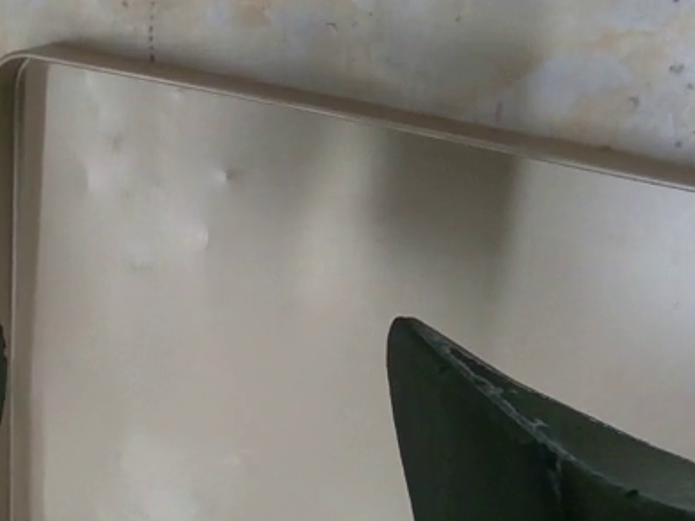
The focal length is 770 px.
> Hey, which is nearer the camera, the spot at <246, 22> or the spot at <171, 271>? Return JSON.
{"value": "spot at <246, 22>"}
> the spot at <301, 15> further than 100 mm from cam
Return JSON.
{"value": true}
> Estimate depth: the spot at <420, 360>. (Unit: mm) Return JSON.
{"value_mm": 132}
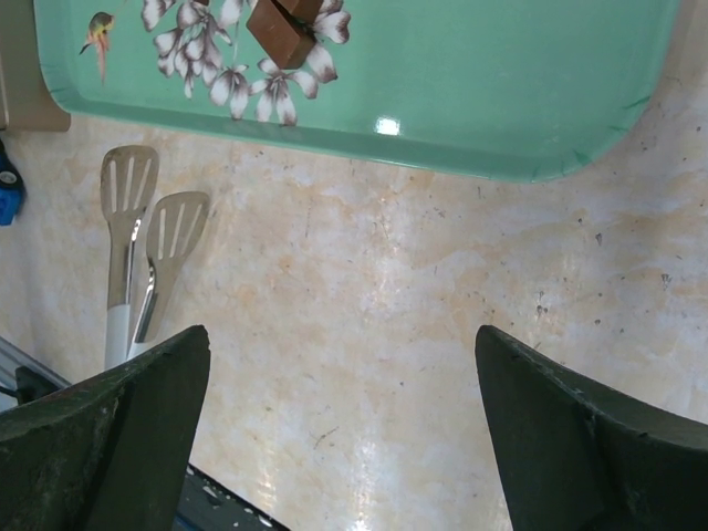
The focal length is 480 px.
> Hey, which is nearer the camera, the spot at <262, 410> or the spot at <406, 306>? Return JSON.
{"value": "spot at <406, 306>"}
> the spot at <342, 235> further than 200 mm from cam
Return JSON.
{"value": true}
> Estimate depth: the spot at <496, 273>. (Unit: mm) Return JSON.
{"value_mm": 231}
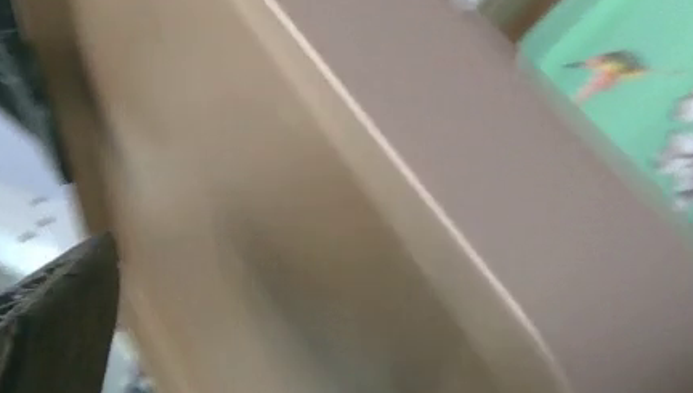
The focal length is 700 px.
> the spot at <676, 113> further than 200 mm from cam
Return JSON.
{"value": true}
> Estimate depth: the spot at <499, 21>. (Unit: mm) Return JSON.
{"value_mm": 513}
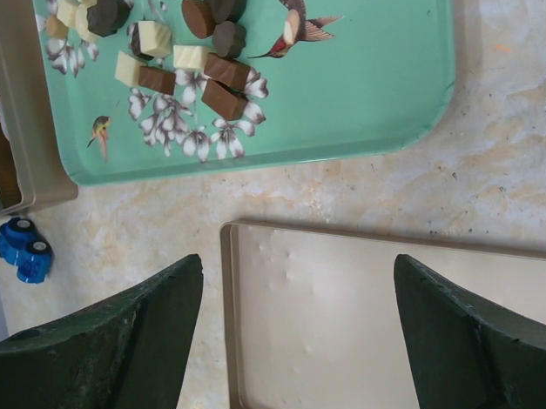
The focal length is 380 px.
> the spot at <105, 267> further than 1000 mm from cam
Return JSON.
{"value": false}
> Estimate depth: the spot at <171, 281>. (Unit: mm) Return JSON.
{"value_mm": 115}
